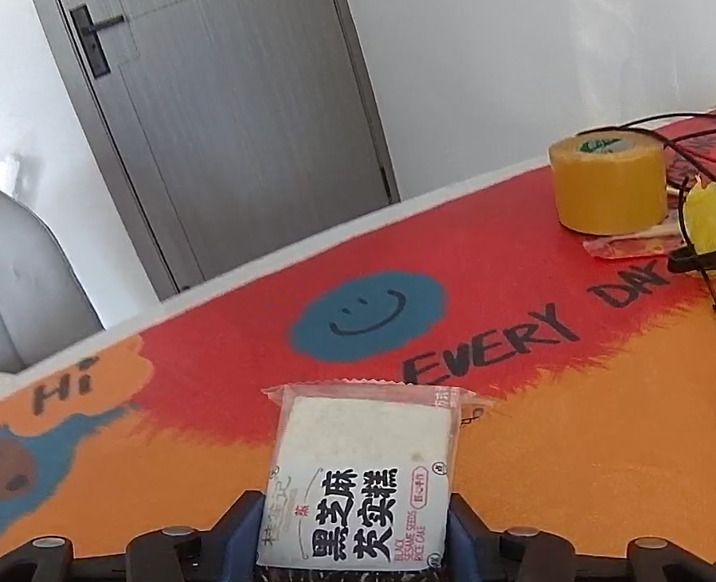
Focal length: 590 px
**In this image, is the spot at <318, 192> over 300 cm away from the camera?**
no

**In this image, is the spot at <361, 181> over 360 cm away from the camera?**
no

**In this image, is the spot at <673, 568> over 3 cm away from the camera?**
yes

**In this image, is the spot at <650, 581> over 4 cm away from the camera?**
yes

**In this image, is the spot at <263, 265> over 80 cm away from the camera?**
no

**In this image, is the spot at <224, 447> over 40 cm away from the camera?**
no

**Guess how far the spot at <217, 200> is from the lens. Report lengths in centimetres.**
approximately 183.3 cm

